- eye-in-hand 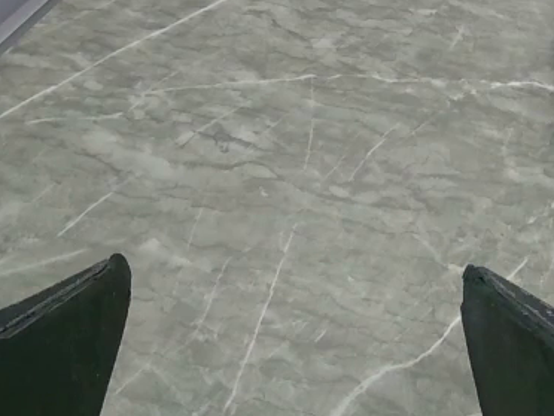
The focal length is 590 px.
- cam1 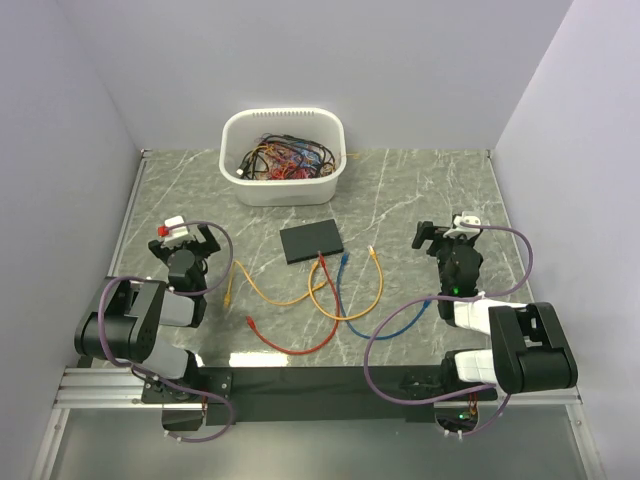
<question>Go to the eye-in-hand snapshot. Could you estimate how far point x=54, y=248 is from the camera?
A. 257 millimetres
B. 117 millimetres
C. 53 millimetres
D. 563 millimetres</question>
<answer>A</answer>
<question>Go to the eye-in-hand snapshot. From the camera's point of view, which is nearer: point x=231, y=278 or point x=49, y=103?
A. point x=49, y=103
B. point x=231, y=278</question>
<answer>B</answer>
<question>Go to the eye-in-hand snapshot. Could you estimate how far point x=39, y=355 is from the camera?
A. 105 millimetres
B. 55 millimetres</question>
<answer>A</answer>
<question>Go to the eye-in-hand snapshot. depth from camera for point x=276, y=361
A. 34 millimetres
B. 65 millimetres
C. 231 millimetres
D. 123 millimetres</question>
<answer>C</answer>
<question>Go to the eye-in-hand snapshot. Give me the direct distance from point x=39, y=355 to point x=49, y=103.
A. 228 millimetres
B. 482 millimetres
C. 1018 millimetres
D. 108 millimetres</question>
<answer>A</answer>
